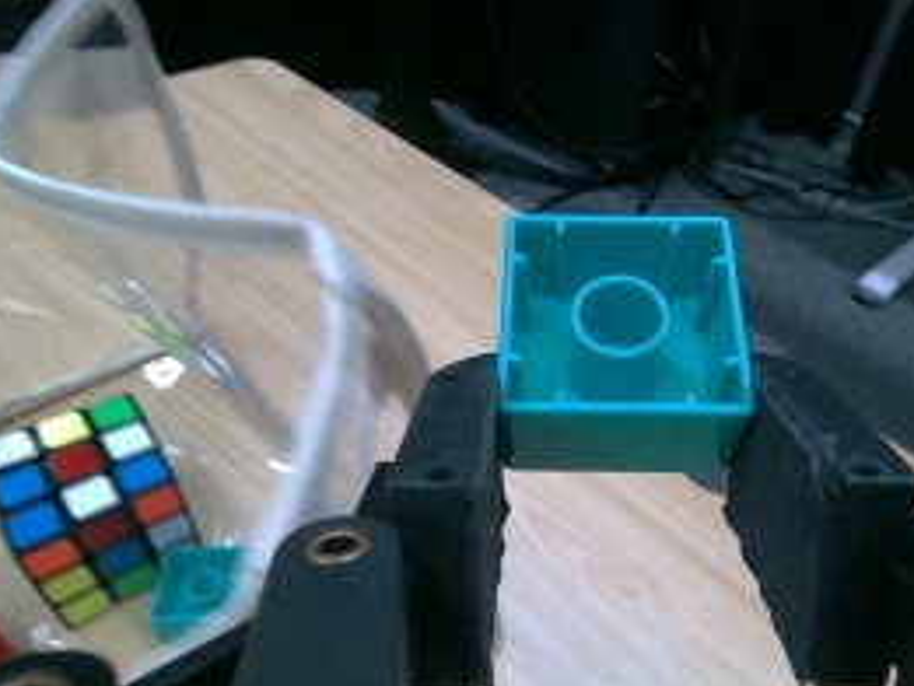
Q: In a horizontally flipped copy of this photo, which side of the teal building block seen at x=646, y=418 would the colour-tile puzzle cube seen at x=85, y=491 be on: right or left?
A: right
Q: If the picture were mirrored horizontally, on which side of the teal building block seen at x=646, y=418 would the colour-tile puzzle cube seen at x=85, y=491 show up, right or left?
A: right
